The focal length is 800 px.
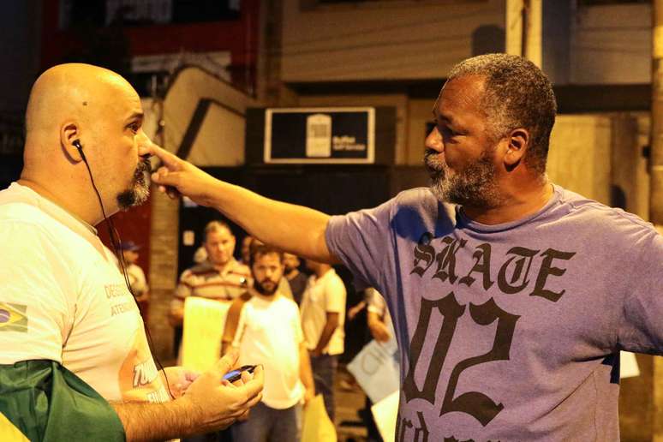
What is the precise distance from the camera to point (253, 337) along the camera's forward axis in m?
5.82

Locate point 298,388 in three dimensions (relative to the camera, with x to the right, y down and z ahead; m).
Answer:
(-0.24, 1.24, 5.93)

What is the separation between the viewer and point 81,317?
2.14 metres

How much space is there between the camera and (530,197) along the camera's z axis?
2.51m

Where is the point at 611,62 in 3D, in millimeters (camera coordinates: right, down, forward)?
(5692, -3234, 16234)

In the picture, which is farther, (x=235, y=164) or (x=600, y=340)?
(x=235, y=164)

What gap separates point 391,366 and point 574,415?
416 centimetres

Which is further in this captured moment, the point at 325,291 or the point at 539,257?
the point at 325,291

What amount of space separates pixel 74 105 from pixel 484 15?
15.4m

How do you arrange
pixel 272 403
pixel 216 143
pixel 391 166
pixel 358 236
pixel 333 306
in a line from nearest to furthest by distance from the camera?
1. pixel 358 236
2. pixel 272 403
3. pixel 333 306
4. pixel 391 166
5. pixel 216 143

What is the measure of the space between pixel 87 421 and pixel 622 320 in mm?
1463

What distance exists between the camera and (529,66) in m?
2.50

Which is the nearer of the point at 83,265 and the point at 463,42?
the point at 83,265

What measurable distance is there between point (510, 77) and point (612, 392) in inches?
39.0

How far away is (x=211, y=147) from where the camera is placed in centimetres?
1577

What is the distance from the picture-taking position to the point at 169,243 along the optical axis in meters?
14.2

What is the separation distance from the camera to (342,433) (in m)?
8.41

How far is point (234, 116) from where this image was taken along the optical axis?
663 inches

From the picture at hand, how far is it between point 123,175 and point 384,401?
3565 mm

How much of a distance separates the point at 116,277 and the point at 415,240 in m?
0.96

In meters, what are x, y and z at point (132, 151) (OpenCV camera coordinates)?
(-0.61, -0.22, 2.46)

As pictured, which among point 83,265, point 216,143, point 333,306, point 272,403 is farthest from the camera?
point 216,143

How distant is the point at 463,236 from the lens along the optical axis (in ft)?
8.28
